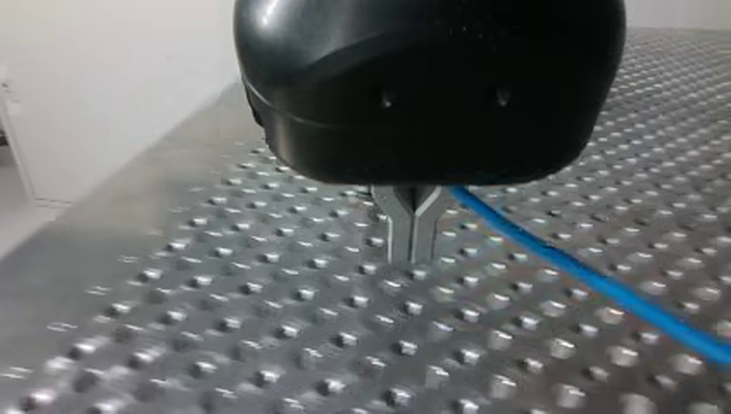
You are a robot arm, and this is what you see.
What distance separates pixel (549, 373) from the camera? Roughly 16 cm.
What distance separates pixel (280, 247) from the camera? Roughly 22 cm.
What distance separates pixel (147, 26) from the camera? Roughly 121 cm.
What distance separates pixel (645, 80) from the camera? Roughly 44 cm.
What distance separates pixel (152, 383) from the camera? Roughly 16 cm.
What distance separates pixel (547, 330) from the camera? Roughly 18 cm.
